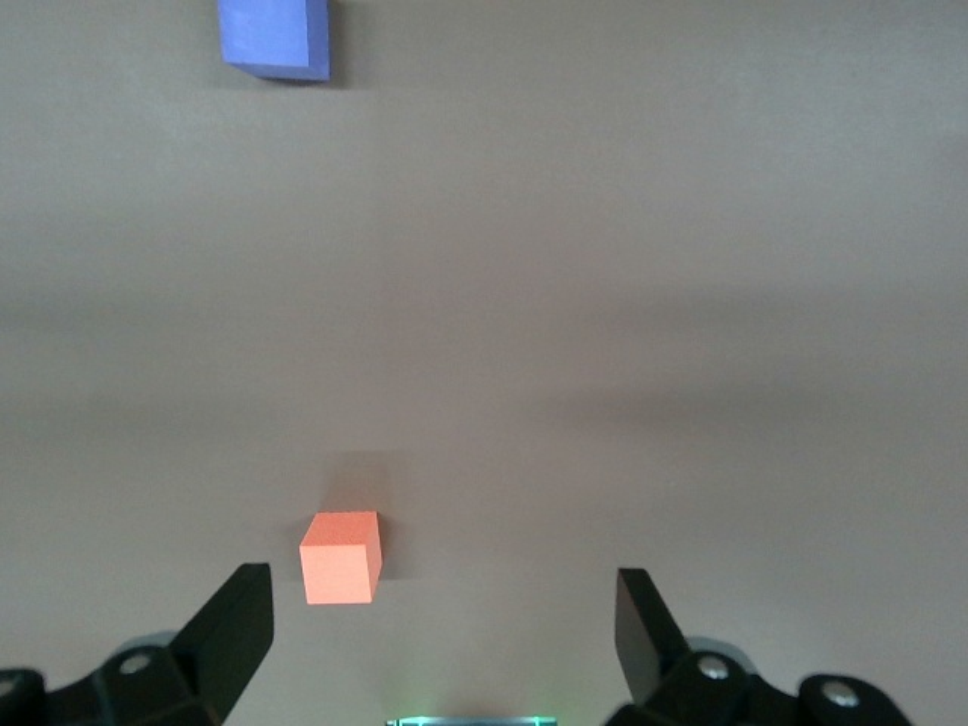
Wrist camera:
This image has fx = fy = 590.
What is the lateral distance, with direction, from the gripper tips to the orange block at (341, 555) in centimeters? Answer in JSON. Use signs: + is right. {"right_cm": -11.9}
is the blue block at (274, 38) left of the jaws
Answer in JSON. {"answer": true}
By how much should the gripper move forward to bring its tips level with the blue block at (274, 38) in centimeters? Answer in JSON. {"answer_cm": 26.7}
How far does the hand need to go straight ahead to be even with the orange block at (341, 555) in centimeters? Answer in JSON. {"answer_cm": 35.0}
